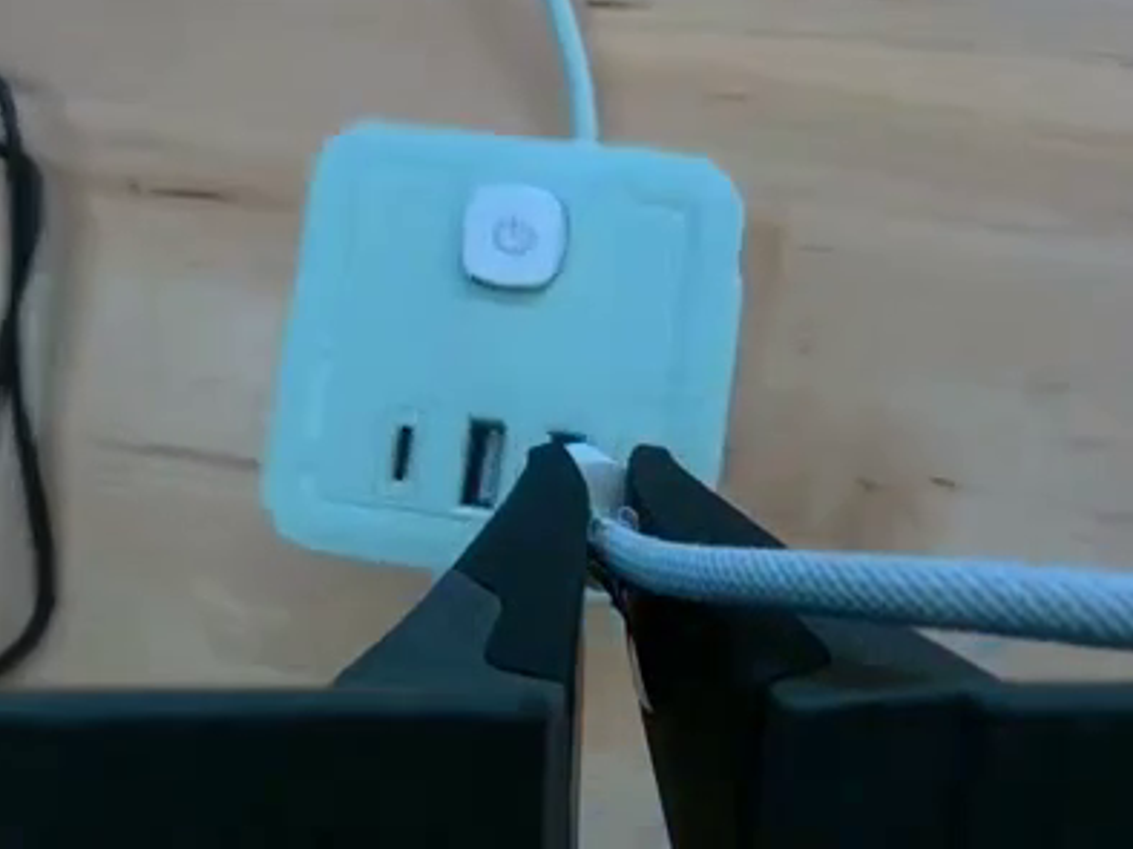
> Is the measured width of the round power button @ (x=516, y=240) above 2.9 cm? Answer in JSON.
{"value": false}
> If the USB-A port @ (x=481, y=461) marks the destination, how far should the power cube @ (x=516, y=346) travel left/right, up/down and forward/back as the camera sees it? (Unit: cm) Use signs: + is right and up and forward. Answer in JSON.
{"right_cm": -0.5, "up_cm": -1.7, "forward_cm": -0.1}
